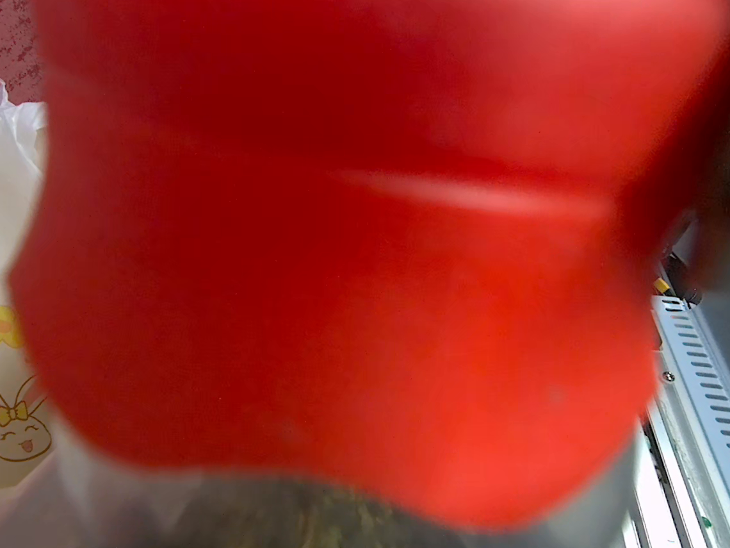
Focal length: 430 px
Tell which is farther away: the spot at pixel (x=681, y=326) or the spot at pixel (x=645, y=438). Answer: The spot at pixel (x=681, y=326)
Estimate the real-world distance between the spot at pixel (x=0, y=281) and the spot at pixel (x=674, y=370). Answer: 23.6 in
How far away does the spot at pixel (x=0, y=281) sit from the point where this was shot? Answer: 10.8 in
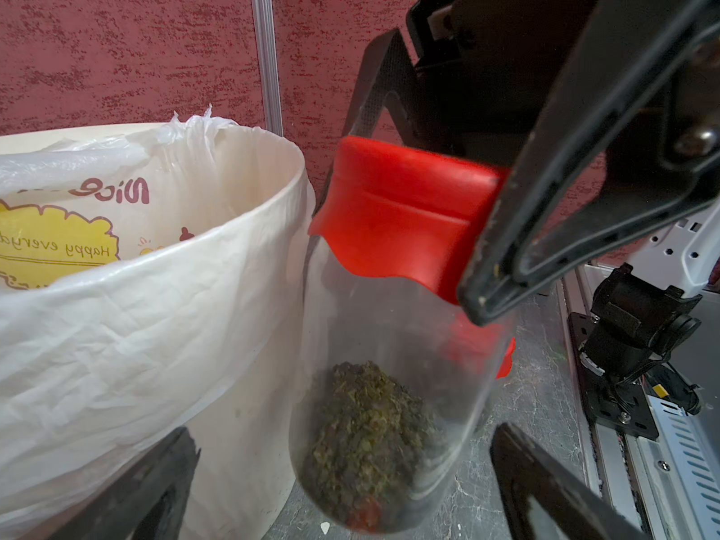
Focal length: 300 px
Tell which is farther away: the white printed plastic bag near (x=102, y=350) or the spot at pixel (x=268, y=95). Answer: The spot at pixel (x=268, y=95)
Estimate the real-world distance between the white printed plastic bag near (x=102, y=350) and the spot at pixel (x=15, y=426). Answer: 1.3 in
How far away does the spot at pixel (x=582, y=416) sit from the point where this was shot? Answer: 15.8 in
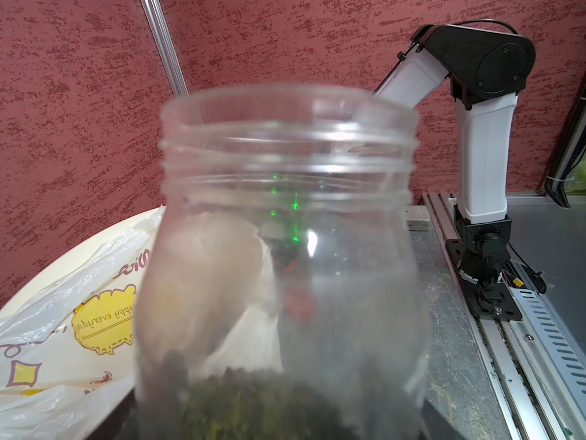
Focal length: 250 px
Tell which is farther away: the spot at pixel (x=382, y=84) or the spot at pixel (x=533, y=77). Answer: The spot at pixel (x=533, y=77)
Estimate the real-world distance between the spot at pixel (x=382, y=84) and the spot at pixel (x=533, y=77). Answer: 19.6 in
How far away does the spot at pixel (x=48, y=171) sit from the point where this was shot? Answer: 16.6 in
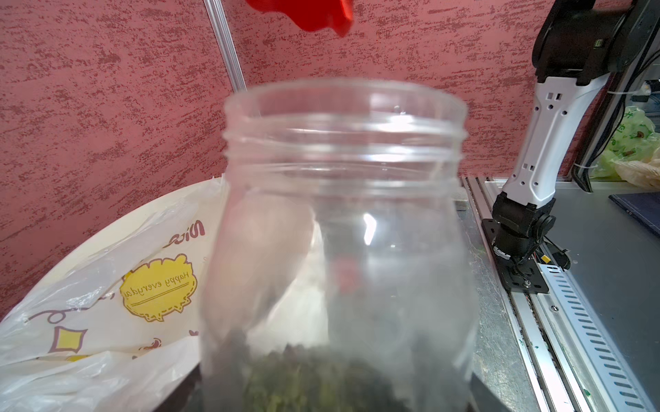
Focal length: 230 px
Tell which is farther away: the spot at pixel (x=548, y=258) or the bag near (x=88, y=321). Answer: The spot at pixel (x=548, y=258)
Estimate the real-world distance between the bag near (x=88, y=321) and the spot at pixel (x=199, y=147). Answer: 21.4 in
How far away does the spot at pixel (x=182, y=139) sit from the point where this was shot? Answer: 23.7 in
